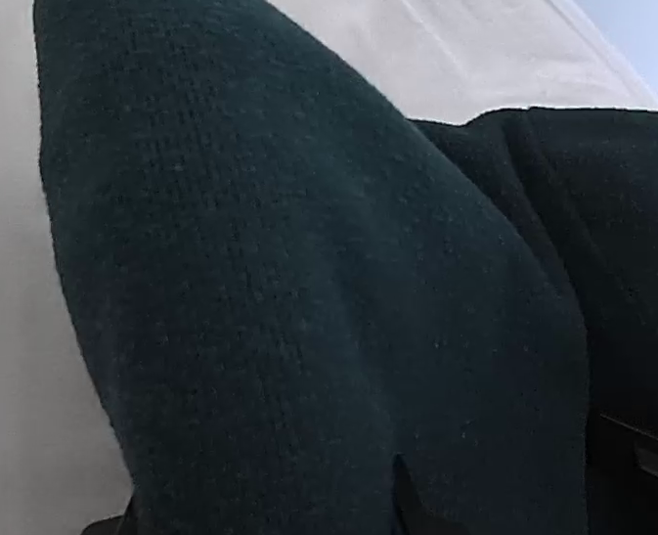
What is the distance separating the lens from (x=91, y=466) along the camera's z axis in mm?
163

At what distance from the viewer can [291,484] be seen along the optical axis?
0.080m

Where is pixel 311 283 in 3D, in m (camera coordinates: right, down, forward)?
(-0.003, 0.002, 0.093)

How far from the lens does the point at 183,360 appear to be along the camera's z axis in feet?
0.267

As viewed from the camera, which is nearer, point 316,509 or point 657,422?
point 316,509

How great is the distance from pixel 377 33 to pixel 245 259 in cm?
32.2

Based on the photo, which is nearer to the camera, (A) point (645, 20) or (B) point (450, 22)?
(B) point (450, 22)

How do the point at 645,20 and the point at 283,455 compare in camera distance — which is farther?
the point at 645,20

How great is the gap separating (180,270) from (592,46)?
518 millimetres

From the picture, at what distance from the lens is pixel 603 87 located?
440 mm

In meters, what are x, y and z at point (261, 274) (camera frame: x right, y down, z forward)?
(-0.010, 0.001, 0.087)

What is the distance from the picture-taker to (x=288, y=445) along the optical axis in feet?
0.266

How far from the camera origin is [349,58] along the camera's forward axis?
0.338 metres

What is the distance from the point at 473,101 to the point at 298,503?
1.066ft

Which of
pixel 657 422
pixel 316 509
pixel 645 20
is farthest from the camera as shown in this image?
pixel 645 20

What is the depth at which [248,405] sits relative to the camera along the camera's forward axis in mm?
81

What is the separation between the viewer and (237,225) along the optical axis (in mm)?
88

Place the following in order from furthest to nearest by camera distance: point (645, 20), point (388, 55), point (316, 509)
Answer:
point (645, 20) → point (388, 55) → point (316, 509)

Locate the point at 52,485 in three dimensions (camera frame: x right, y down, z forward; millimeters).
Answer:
(-81, 64, 155)

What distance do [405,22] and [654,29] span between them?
1017 millimetres

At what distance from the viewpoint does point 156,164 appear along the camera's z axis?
8.5 cm
